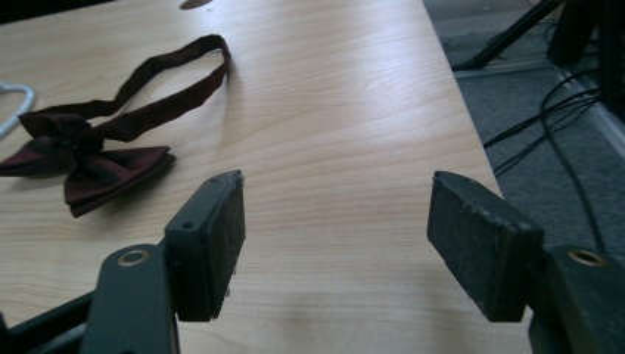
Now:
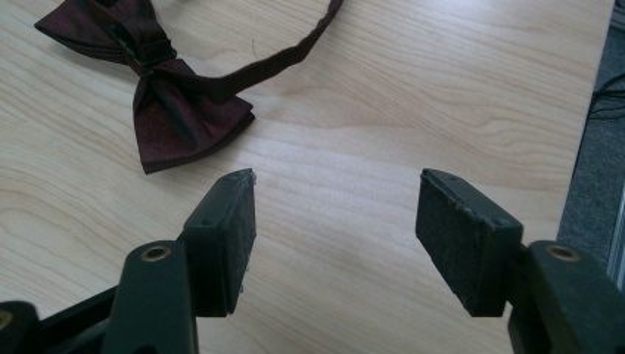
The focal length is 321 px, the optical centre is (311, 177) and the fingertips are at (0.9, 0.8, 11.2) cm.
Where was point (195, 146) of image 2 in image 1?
[117, 180]
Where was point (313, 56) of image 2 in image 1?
[215, 107]
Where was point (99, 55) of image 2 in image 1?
[42, 167]
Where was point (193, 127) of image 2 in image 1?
[115, 170]
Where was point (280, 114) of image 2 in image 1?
[198, 150]
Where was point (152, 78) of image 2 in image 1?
[81, 156]
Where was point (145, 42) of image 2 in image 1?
[66, 125]
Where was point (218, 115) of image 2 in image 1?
[141, 163]
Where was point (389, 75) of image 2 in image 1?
[279, 94]
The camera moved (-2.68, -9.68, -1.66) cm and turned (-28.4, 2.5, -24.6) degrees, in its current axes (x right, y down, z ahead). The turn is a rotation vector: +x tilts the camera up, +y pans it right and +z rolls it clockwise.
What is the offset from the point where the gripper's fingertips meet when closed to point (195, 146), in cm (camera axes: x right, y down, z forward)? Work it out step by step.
In image 1: (117, 180)
Lens distortion: small
Corrected for the turn = (117, 180) rotated by (28.4, -2.5, 24.6) degrees = (113, -103)
Parallax in y = -103 - 146 = -249 px
Pixels from centre = -103 - 177 = -280 px
Depth = (focal length * move down - pixels from centre * move ahead) / parallax = (321 * (-9.68) - (-280) * (-1.66)) / (-249) = (-3107.28 - 464.8) / (-249) = -3572.08 / (-249) = 14.3 cm
Right of the camera = (x - centre x) * depth / focal length = (195 - 311) * 14.3 / 321 = -5.2 cm
Down from the camera = (y - centre y) * depth / focal length = (146 - 177) * 14.3 / 321 = -1.4 cm
From the fingertips = (right, down, depth) - fingertips = (-5.2, -1.4, 14.3) - (0.9, 0.8, 11.2) = (-6.1, -2.2, 3.1) cm
Between the fingers? no
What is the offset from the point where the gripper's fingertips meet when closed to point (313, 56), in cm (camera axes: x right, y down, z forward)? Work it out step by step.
In image 1: (215, 107)
Lens distortion: small
Corrected for the turn = (215, 107) rotated by (28.4, -2.5, 24.6) degrees = (259, -153)
Parallax in y = -153 - 56 = -209 px
Pixels from centre = -153 - 177 = -330 px
Depth = (focal length * move down - pixels from centre * move ahead) / parallax = (321 * (-9.68) - (-330) * (-1.66)) / (-209) = (-3107.28 - 547.8) / (-209) = -3655.08 / (-209) = 17.5 cm
Right of the camera = (x - centre x) * depth / focal length = (313 - 311) * 17.5 / 321 = 0.1 cm
Down from the camera = (y - centre y) * depth / focal length = (56 - 177) * 17.5 / 321 = -6.6 cm
From the fingertips = (right, down, depth) - fingertips = (0.1, -6.6, 17.5) - (0.9, 0.8, 11.2) = (-0.8, -7.4, 6.3) cm
Between the fingers? no
